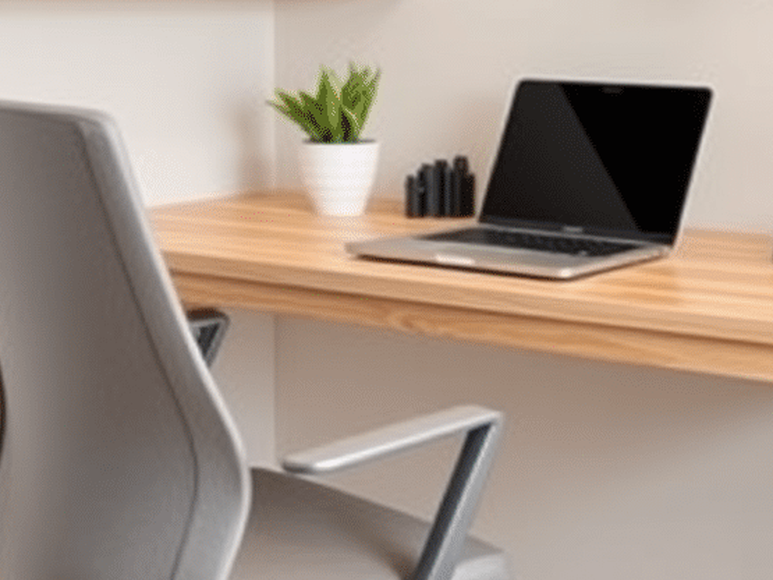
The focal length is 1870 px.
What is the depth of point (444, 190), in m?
2.787
